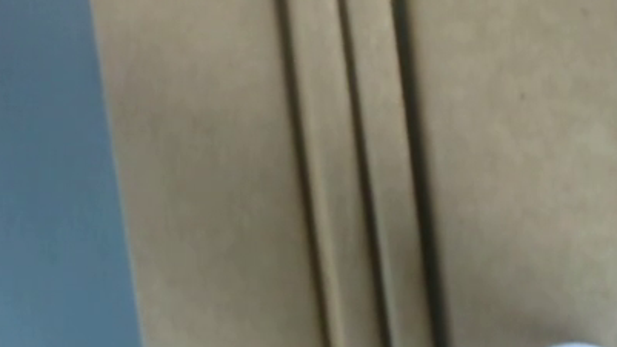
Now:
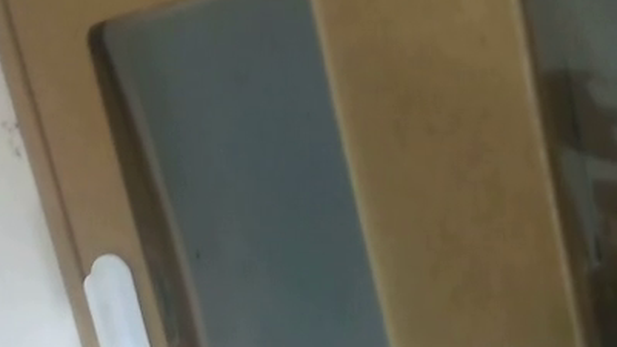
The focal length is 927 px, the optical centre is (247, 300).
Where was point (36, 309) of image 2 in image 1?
out of view
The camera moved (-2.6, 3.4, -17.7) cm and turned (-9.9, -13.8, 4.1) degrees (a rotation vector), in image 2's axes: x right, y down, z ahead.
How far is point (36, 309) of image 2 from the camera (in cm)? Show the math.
Same point in image 1: out of view, so can't triangulate
Depth by eye: about 31.2 cm
